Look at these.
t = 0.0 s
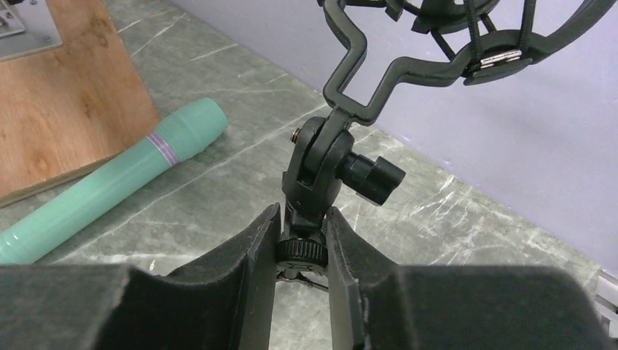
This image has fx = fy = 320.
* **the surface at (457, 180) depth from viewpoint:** 343 millimetres
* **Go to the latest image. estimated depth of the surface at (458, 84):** 276 millimetres
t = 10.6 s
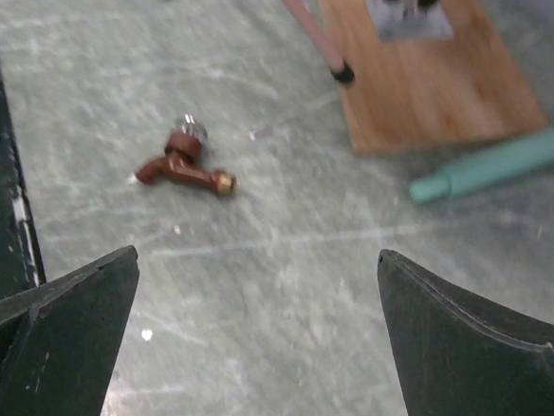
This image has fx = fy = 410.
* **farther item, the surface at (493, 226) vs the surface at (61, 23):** the surface at (61, 23)
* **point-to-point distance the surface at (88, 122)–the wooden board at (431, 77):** 425 millimetres
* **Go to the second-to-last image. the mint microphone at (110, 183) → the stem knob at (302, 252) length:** 222 millimetres
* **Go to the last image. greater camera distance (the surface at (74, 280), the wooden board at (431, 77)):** the wooden board at (431, 77)
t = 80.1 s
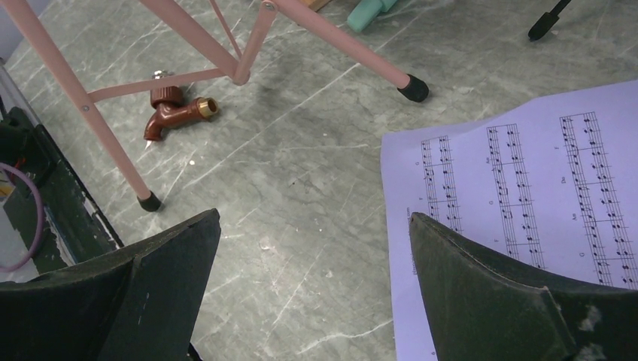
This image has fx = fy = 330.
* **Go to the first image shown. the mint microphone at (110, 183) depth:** 266 millimetres
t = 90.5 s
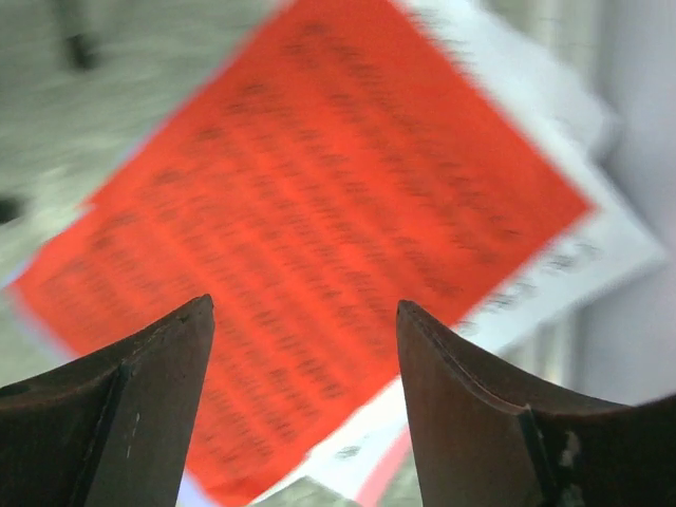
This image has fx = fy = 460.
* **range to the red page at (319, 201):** 279 millimetres
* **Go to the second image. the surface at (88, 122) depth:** 506 millimetres
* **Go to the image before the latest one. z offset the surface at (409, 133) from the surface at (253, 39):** 43 millimetres
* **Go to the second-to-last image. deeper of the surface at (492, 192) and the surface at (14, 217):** the surface at (14, 217)
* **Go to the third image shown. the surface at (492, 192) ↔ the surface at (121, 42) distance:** 577 millimetres
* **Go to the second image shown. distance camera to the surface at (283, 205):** 430 millimetres
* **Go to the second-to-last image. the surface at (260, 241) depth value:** 329 millimetres
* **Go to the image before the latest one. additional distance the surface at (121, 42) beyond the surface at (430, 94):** 217 millimetres
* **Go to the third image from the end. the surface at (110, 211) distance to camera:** 435 millimetres
